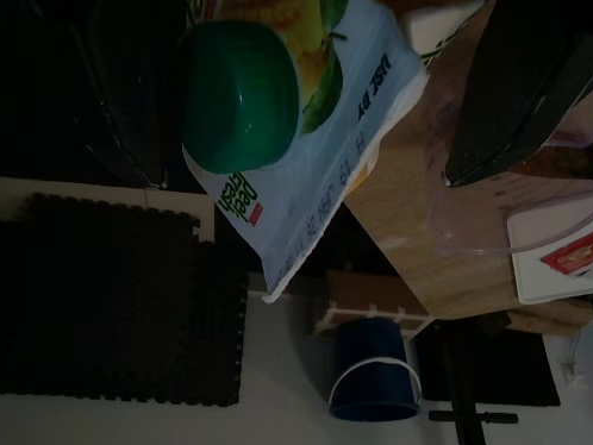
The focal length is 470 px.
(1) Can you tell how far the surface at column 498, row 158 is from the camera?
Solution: The distance between the lens and the surface at column 498, row 158 is 8.9 centimetres.
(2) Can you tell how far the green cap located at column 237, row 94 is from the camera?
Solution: The distance between the lens and the green cap located at column 237, row 94 is 8.4 centimetres.
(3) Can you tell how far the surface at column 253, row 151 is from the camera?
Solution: The distance between the lens and the surface at column 253, row 151 is 9.1 centimetres.
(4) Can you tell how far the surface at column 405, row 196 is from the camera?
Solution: The distance between the lens and the surface at column 405, row 196 is 38.6 centimetres.
